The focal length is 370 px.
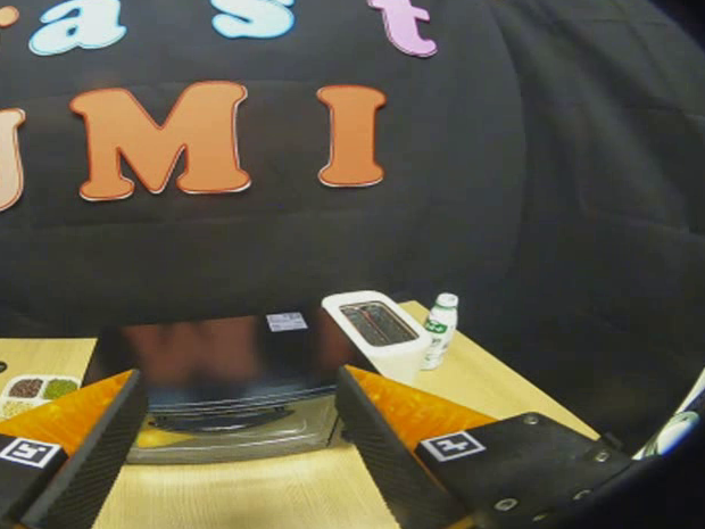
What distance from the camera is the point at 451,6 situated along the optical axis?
76.3cm

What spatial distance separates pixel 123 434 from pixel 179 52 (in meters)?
0.774

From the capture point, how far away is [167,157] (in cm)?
65.3

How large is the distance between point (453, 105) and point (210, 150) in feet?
2.022

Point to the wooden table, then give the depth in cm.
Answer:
(230,507), 36.6 cm

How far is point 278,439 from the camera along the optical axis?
17.54 inches

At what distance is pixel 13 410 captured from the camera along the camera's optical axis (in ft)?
1.322

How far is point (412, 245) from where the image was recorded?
37.73 inches

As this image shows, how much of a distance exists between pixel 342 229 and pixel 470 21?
2.587 ft

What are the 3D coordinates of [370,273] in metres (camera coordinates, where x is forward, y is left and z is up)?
(0.935, -0.046, -0.026)

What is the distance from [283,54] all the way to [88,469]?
0.826 meters

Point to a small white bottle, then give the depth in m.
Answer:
(440, 330), 0.672 m

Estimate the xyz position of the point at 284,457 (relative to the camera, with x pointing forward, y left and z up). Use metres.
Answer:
(0.481, 0.077, -0.332)

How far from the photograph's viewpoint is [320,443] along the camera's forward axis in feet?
1.569

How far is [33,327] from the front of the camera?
65.4 centimetres

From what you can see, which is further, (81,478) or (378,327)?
(378,327)

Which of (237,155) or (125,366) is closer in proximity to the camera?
(125,366)

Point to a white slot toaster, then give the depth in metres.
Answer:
(379,330), 0.622 metres

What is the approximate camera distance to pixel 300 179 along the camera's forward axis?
2.575 ft

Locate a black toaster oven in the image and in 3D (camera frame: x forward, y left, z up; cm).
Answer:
[230, 358], at (45.3, 15.3, -14.4)

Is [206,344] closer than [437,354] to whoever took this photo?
Yes
